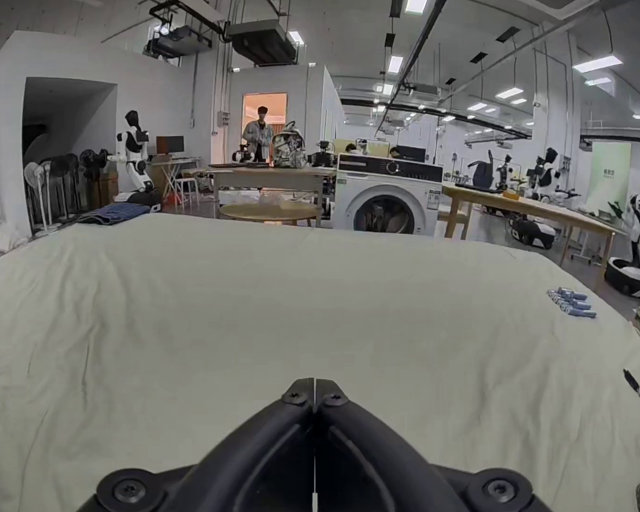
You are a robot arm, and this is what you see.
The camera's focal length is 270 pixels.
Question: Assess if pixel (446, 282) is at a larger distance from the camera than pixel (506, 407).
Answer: Yes.

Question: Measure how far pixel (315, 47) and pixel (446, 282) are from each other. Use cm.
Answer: 774.4

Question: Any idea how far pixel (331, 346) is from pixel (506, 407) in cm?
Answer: 26.2

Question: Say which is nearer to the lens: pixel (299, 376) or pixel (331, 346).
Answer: pixel (299, 376)

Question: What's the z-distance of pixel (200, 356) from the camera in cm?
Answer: 32.5

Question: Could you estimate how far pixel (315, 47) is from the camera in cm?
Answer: 582.1

